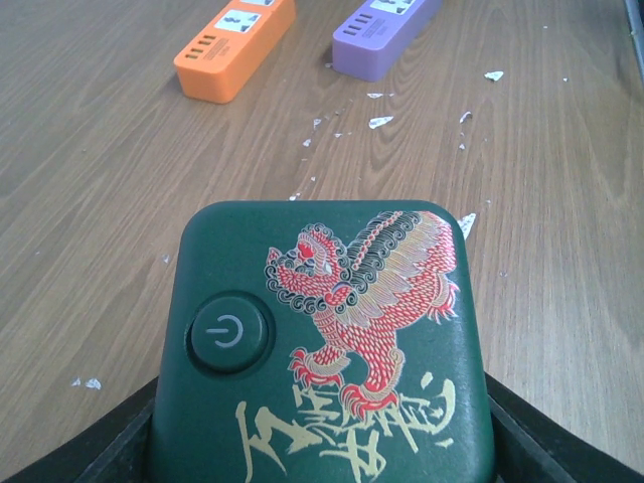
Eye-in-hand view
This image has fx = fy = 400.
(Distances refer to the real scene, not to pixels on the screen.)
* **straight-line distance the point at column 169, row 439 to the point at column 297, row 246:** 3.8 centimetres
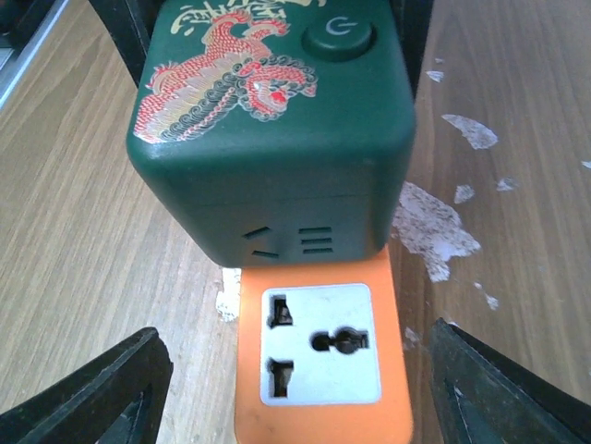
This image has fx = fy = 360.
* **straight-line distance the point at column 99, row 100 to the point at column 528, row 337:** 24.4 centimetres
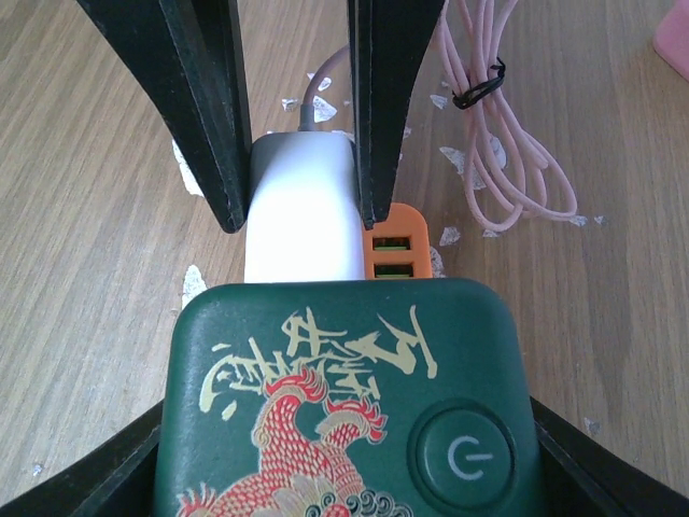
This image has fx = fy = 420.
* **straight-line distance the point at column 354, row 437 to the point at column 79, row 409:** 12.7 centimetres
